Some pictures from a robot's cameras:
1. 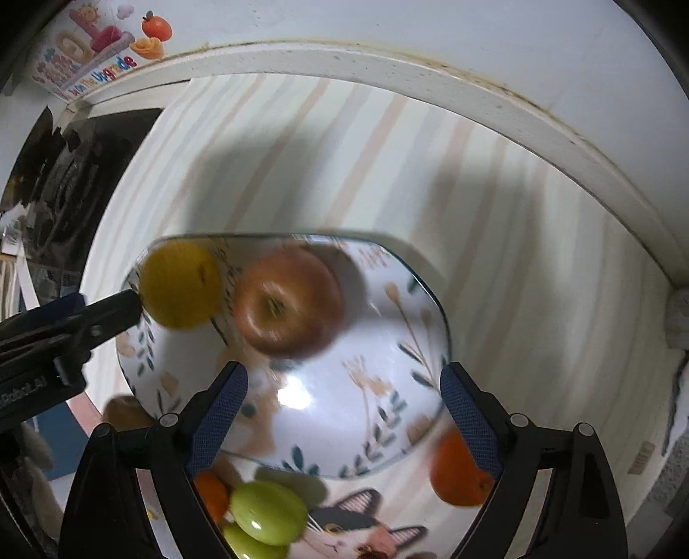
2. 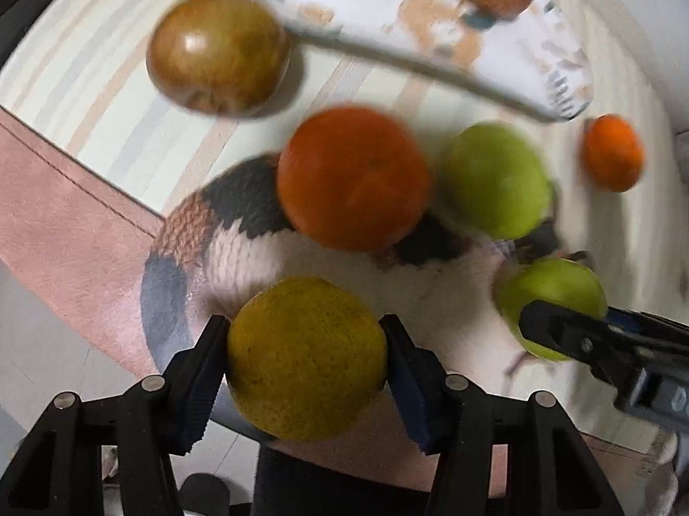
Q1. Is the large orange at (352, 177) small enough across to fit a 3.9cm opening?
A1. No

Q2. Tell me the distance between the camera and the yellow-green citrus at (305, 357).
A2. Maybe 8.5cm.

